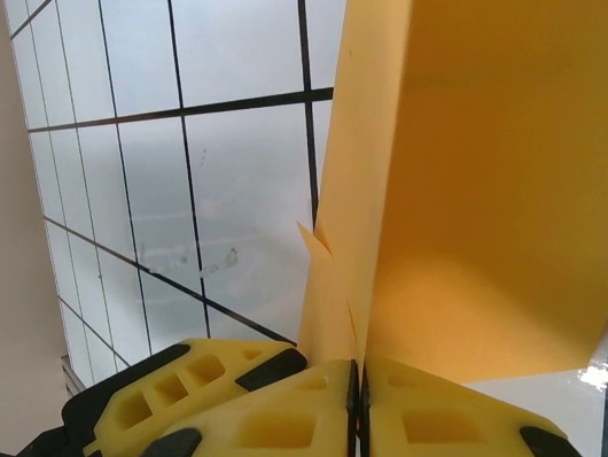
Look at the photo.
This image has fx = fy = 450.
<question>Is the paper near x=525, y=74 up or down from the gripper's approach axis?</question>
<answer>Move the gripper up.</answer>
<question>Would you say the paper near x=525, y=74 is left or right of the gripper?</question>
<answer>Looks like right.</answer>
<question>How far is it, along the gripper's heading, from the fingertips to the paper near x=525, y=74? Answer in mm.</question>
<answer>Looks like 26 millimetres.</answer>
